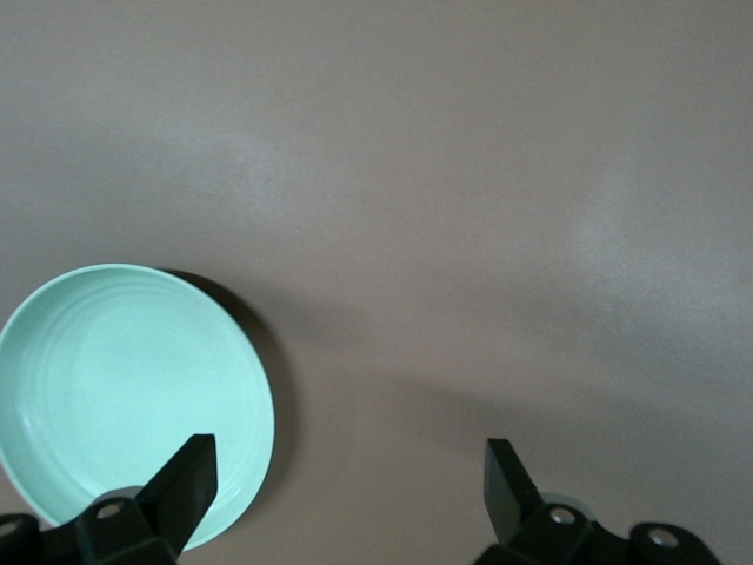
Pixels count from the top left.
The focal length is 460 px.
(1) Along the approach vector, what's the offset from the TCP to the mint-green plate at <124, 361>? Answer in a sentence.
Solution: Projected onto the approach axis, the distance from the fingertips to the mint-green plate at <124, 361> comes to 15.4cm.
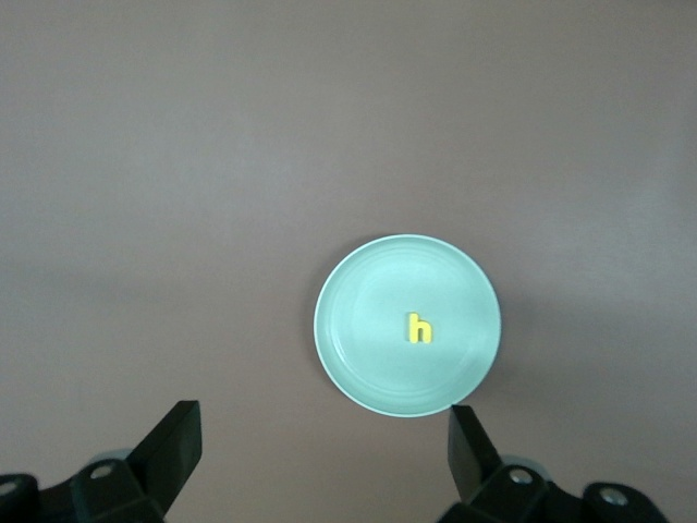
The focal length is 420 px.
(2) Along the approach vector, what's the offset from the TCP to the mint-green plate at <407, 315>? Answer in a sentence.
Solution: Projected onto the approach axis, the distance from the fingertips to the mint-green plate at <407, 315> comes to 30.9cm.
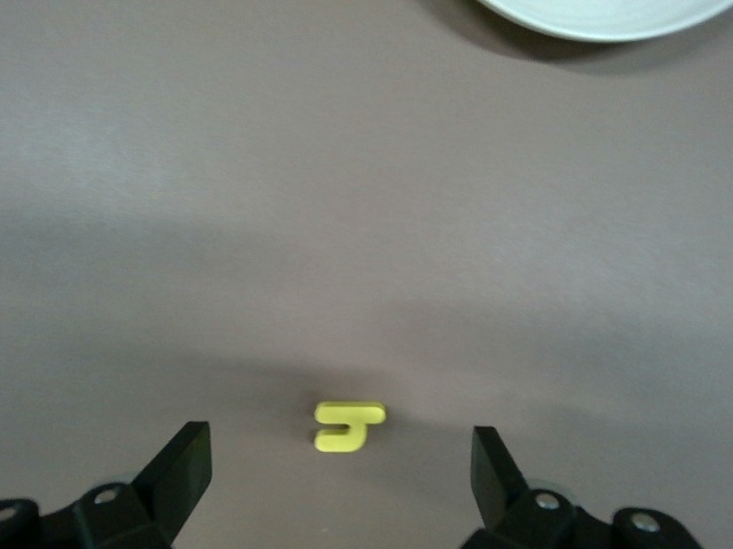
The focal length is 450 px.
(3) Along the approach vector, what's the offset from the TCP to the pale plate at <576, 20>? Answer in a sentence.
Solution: Projected onto the approach axis, the distance from the fingertips to the pale plate at <576, 20> comes to 5.2cm.
